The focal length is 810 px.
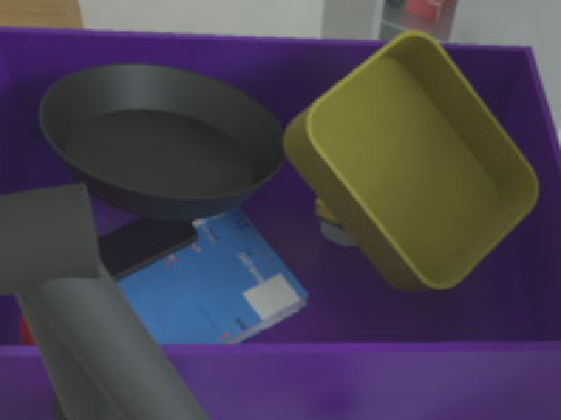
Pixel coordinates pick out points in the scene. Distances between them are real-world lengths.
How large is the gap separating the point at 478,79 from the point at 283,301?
35.3 centimetres

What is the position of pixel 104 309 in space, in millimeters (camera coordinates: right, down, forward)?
(-97, 56, 459)

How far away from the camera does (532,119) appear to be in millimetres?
881

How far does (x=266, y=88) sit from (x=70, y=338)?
1.806 feet

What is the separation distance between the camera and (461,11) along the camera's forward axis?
1.466m

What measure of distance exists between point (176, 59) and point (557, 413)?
1.827ft

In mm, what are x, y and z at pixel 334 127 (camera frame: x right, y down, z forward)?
(55, -84, 821)

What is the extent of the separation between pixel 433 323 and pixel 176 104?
37.4cm

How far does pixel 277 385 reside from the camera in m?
0.701

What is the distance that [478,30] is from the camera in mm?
1476

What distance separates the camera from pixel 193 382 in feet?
2.277

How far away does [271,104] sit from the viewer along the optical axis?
0.977 m

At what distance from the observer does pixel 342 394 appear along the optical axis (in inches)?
28.26

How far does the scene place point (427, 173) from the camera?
84.4cm

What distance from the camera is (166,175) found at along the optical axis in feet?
2.688

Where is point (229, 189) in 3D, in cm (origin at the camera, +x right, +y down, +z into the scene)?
(-5.1, -2.1, 82.4)
